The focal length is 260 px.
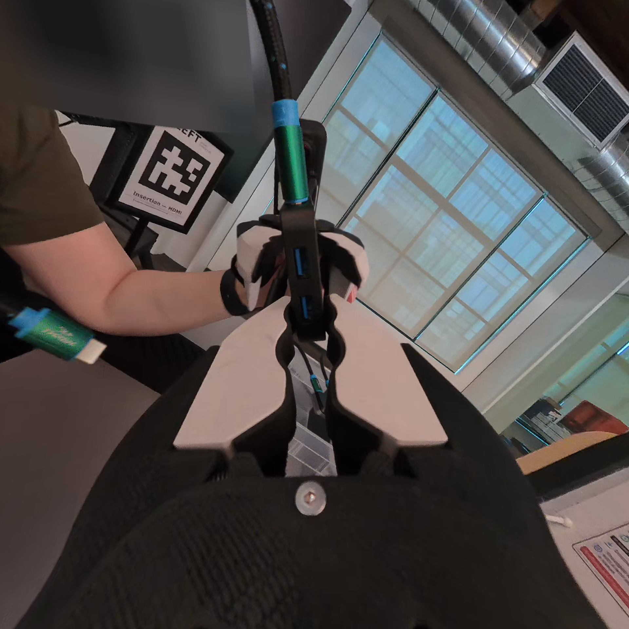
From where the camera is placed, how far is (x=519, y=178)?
2.728 m

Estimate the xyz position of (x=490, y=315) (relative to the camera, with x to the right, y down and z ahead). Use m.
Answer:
(2.093, 0.014, 3.136)

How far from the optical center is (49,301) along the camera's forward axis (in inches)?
15.25

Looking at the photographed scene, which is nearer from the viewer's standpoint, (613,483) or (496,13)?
(613,483)

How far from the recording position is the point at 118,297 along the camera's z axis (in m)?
0.353

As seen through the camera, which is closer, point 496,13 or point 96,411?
point 96,411

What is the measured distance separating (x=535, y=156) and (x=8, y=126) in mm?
3621

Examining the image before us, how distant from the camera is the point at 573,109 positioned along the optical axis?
174.8 cm

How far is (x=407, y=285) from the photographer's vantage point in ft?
9.941

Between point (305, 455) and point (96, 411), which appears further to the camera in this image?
point (305, 455)

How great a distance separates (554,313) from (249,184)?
3531mm

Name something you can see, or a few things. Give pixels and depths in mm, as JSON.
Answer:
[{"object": "switch", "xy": [304, 272], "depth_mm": 107}, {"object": "plugged connector", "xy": [293, 163], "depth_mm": 97}]

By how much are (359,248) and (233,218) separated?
9.058 ft

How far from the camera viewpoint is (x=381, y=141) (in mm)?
2624

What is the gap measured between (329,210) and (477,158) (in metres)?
1.571

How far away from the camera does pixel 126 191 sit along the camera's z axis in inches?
26.97

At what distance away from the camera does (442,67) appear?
2369mm

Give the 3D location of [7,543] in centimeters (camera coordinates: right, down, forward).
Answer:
(-22.0, 16.4, 18.9)
